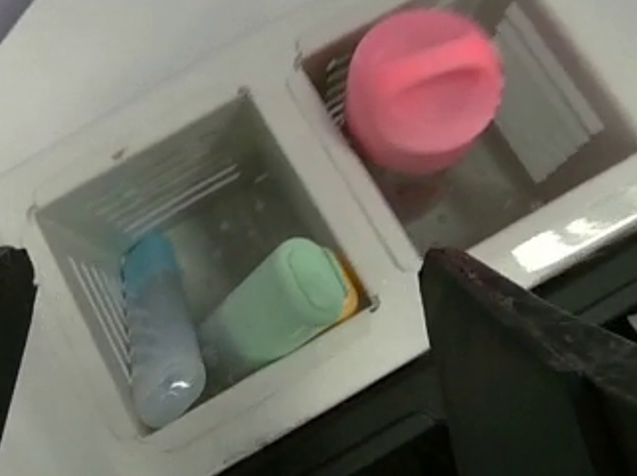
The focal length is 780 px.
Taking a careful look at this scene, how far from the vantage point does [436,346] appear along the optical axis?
0.480ft

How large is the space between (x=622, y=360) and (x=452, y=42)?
4.96 inches

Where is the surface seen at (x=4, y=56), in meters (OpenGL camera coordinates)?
(-0.156, 0.090, -0.366)

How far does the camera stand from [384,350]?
215mm

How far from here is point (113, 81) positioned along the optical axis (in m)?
0.364

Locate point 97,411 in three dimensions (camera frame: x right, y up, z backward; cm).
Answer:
(-6.1, -4.8, -21.2)

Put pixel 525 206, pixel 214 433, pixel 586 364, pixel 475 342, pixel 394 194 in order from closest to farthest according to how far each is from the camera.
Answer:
pixel 586 364 < pixel 475 342 < pixel 214 433 < pixel 394 194 < pixel 525 206

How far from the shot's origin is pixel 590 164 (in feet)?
0.852

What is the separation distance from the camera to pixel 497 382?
109 millimetres

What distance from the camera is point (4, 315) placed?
5.20 inches

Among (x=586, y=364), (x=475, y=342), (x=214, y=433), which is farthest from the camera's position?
(x=214, y=433)

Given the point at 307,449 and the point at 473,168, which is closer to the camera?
the point at 307,449

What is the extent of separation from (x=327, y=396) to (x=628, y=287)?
0.086 meters

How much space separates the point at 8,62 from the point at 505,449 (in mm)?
335

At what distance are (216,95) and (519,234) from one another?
9.6 centimetres

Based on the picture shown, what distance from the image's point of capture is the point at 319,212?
0.223 metres

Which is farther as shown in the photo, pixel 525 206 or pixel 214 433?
pixel 525 206

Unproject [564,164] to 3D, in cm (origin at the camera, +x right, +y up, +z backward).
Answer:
(8.6, 2.6, -27.7)

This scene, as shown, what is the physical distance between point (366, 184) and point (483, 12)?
3.38 inches

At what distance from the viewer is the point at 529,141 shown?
0.292 meters

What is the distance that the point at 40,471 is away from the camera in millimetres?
335

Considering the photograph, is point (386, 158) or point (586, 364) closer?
point (586, 364)
